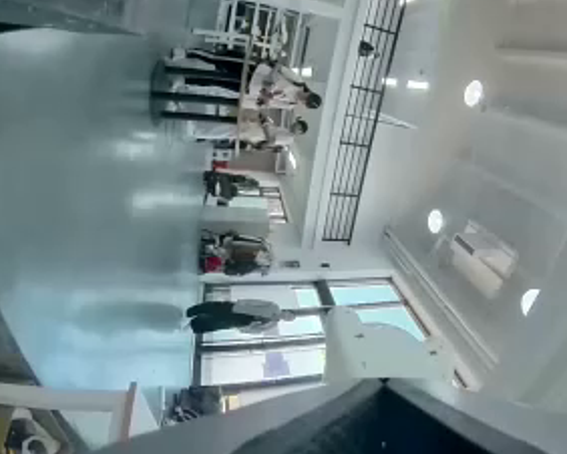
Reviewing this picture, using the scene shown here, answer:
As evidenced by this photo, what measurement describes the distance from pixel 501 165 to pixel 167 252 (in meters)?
6.288

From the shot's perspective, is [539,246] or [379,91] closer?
[539,246]

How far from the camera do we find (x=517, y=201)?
15.441 ft

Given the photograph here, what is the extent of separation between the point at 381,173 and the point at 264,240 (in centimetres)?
327.9

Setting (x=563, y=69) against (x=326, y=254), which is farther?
(x=326, y=254)

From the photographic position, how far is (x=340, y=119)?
20.771ft

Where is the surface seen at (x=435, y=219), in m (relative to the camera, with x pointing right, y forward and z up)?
(3.468, 6.396, 0.174)

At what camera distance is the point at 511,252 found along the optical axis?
14.725ft

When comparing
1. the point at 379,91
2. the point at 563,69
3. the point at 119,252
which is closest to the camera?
the point at 119,252

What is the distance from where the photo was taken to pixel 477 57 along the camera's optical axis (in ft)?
18.049

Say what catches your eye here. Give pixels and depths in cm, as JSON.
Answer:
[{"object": "glazed frontage", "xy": [316, 306], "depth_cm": 649.5}]

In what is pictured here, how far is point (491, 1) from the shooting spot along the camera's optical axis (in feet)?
15.871

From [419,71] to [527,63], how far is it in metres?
2.530

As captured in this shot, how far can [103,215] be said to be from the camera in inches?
74.25

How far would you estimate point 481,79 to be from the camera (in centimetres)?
566.6

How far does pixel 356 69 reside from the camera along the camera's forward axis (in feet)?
20.302

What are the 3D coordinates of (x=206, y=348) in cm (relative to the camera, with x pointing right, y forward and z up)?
(-143.3, 534.3, -211.3)

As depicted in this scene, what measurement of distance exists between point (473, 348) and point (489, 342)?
0.461 metres
